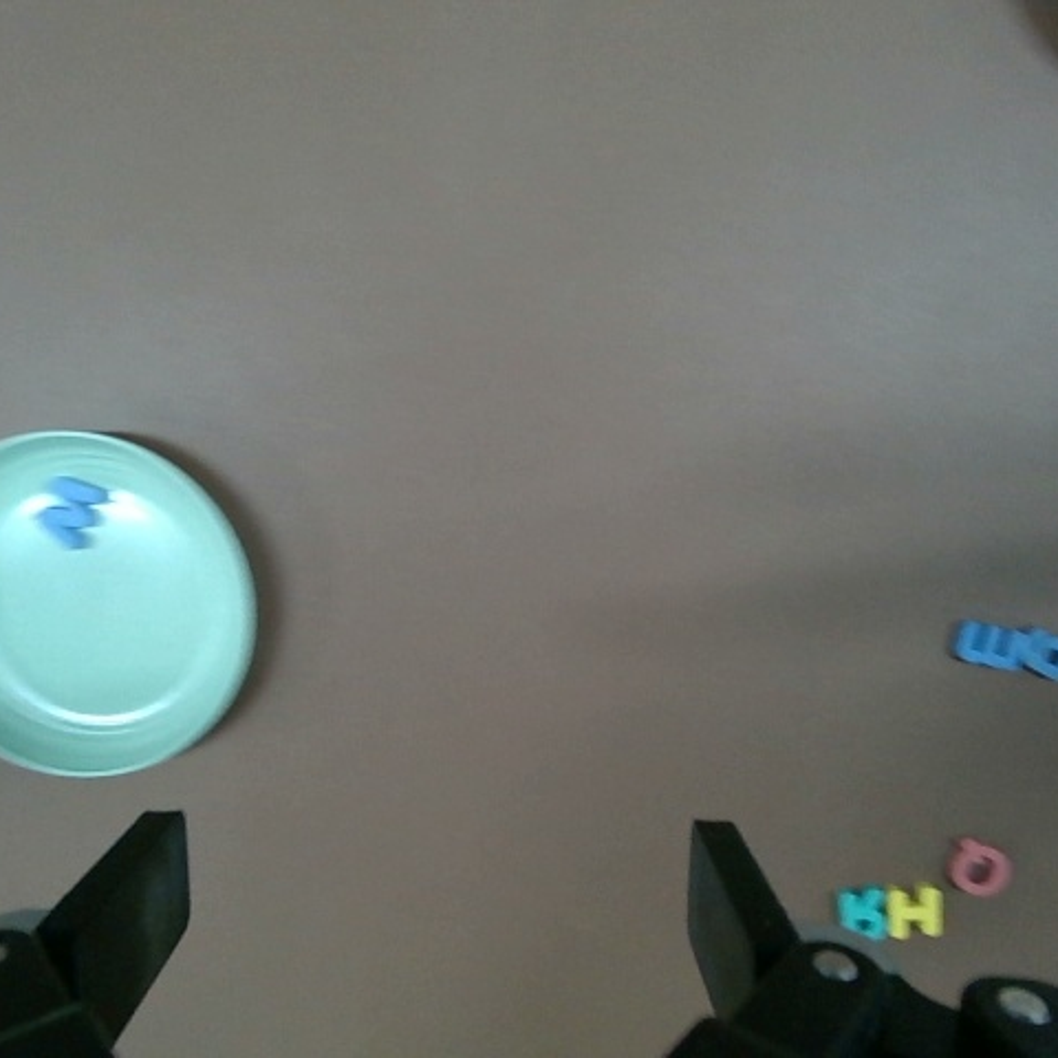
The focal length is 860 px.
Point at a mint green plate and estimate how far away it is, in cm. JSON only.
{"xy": [78, 622], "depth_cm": 49.9}
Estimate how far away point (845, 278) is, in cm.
47.6
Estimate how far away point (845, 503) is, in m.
0.493
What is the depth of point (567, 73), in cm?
46.3
